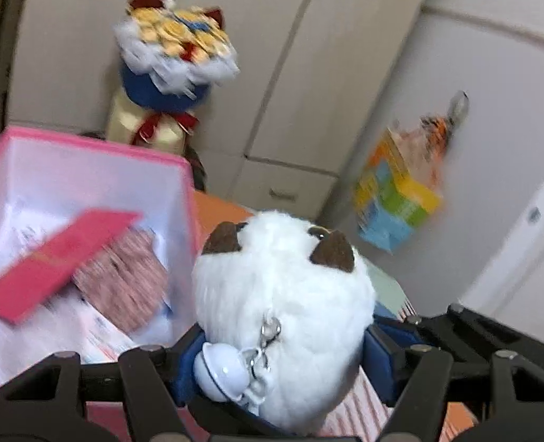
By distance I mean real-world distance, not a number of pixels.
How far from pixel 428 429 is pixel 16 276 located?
35.8cm

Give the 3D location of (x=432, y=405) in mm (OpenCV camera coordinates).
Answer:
(32, 37, 68)

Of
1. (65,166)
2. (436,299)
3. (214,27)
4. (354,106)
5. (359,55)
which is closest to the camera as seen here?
(65,166)

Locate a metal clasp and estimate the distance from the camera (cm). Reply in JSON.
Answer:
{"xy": [270, 329], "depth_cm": 12.6}

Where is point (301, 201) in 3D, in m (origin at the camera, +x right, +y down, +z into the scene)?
(0.101, -0.067, 1.347)

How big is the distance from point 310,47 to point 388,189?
45.9 centimetres

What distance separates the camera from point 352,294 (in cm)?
13.7

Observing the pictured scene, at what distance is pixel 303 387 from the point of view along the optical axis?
0.405ft

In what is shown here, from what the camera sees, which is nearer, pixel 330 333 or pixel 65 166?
pixel 330 333

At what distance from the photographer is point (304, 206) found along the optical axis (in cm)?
136.0

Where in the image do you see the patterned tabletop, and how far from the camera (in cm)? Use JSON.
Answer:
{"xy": [363, 413], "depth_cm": 36.1}

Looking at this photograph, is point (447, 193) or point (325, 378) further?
point (447, 193)

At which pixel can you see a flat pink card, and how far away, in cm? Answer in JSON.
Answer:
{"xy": [60, 262], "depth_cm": 31.6}

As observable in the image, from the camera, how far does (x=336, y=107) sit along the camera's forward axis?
1160 mm

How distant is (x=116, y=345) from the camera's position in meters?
0.296

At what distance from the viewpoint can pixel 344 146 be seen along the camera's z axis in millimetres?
1261

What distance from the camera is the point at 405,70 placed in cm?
112.2

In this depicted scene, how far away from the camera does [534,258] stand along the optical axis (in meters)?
0.742

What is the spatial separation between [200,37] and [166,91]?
129 mm

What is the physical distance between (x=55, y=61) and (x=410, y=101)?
98.3 centimetres
